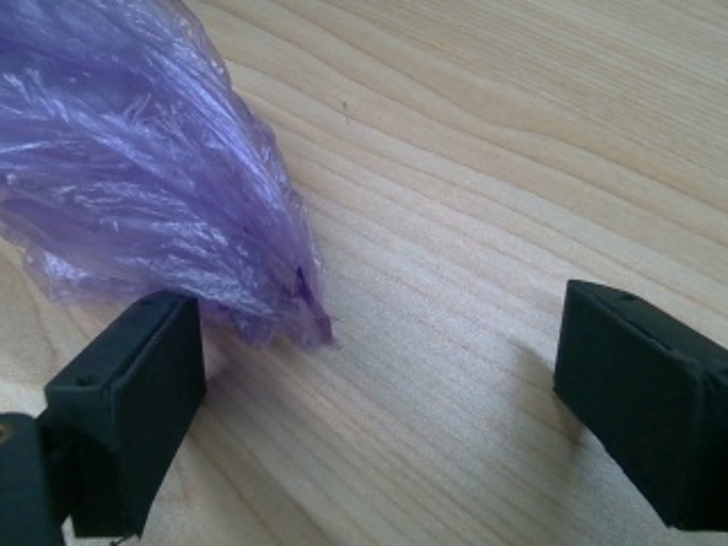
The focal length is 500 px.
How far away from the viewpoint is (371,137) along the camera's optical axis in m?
0.139

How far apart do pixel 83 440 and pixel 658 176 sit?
0.145 meters

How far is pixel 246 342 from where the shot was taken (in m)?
0.103

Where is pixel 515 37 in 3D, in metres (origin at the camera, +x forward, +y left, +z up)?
(0.164, -0.049, 0.077)

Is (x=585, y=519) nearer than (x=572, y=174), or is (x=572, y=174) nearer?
(x=585, y=519)

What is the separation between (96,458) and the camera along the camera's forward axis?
2.26 inches

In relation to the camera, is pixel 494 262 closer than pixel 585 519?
No

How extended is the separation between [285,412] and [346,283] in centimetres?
3.3

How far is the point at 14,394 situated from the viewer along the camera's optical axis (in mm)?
100

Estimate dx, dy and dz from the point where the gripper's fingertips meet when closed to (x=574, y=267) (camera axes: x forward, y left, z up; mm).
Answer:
(8, -48, 8)

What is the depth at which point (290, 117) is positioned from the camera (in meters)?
0.142

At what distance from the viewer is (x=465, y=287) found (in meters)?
0.117

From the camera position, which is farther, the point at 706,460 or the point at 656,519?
the point at 656,519

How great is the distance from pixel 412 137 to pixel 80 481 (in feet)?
0.376

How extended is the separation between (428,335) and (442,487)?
3.1 cm

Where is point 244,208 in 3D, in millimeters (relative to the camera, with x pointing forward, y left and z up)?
(83, 20, 11)

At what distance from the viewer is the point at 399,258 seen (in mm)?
120

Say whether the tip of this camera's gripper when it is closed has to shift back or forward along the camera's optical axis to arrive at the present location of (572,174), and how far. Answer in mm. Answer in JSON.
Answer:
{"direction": "forward", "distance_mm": 23}

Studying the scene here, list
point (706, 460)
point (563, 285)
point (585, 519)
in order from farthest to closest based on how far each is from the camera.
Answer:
point (563, 285)
point (585, 519)
point (706, 460)

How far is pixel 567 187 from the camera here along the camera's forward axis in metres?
0.133

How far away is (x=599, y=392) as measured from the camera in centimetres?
8.1

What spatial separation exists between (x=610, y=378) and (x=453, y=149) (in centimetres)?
8.0

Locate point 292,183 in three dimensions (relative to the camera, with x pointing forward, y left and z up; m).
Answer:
(0.130, 0.019, 0.024)

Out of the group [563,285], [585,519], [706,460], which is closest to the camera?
[706,460]

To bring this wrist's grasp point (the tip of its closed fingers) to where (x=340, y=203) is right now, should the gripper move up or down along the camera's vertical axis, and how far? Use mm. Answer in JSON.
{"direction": "up", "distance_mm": 24}

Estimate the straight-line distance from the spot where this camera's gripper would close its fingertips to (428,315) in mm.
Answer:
13

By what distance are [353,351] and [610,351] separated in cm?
5.0
